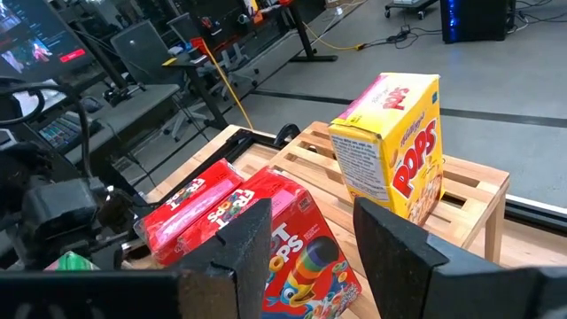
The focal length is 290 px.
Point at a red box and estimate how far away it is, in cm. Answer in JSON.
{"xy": [166, 222], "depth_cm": 17.7}
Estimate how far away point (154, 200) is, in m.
0.764
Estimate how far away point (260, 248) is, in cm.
7.8
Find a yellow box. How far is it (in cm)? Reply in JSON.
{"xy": [384, 131], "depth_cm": 16.6}
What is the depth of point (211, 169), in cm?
19.9
